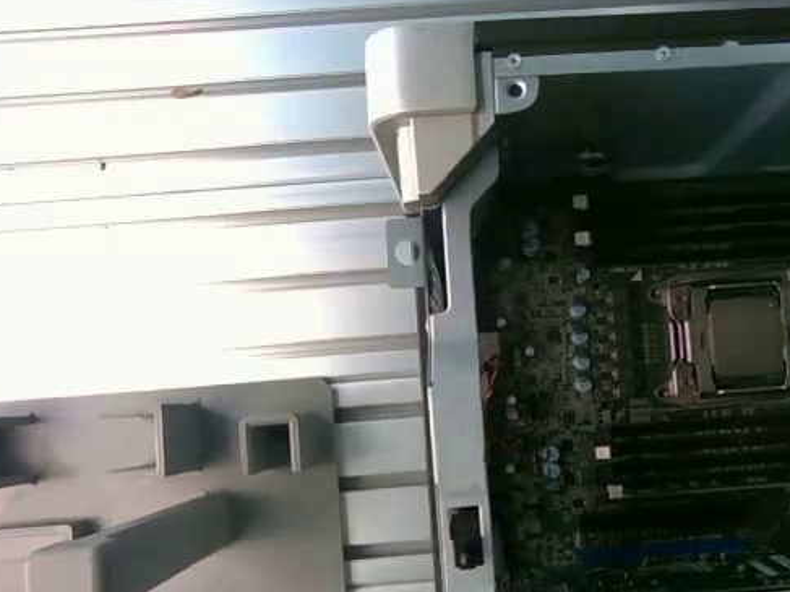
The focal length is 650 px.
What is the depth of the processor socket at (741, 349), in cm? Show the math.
True size ≈ 6.9 cm
Opposite edges: (737, 274), (745, 397)
Size in pixels = √((745 − 737)² + (397 − 274)²) = 123 px
Distance from the camera = focal length × true size / size in pixels = 650 × 6.9 / 123 = 36.5 cm
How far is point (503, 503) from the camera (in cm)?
35.5
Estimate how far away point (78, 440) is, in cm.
36.3
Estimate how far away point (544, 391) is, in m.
0.357
